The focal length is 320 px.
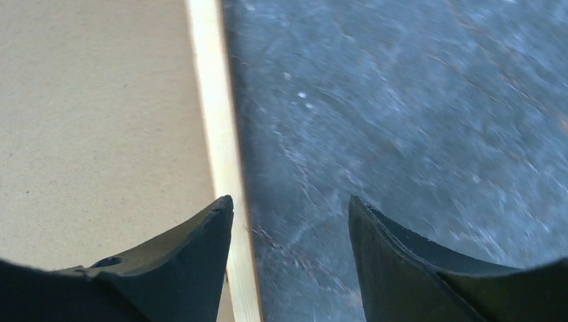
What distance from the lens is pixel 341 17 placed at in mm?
176

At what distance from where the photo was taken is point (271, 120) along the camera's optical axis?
0.182 meters

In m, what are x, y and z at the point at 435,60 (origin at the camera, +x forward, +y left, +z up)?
(0.182, -0.088, 0.059)

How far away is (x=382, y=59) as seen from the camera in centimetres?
18.0

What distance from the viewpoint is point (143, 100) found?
0.173 meters

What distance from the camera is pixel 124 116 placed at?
0.174 metres

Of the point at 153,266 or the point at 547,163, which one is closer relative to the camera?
the point at 153,266

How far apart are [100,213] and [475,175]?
228mm

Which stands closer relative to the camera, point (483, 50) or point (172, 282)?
point (172, 282)

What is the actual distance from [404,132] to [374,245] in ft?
0.353

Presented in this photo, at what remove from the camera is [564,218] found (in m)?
0.201

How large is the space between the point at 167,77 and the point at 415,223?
0.559ft

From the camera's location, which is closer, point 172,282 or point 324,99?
point 172,282

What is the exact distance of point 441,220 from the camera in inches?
7.73

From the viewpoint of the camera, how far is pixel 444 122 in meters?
0.187

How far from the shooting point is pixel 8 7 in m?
0.166

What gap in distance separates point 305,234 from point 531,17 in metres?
0.186

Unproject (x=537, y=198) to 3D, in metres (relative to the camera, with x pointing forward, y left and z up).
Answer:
(0.198, -0.165, -0.024)

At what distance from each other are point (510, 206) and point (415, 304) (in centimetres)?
17.6

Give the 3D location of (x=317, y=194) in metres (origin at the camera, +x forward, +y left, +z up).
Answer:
(0.190, -0.020, -0.020)

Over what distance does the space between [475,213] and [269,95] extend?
0.494 feet
